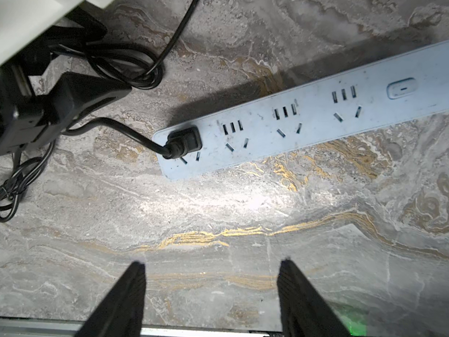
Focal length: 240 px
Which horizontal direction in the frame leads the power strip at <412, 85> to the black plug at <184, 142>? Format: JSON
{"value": "left"}

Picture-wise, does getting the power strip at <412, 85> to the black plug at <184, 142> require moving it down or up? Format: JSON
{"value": "down"}

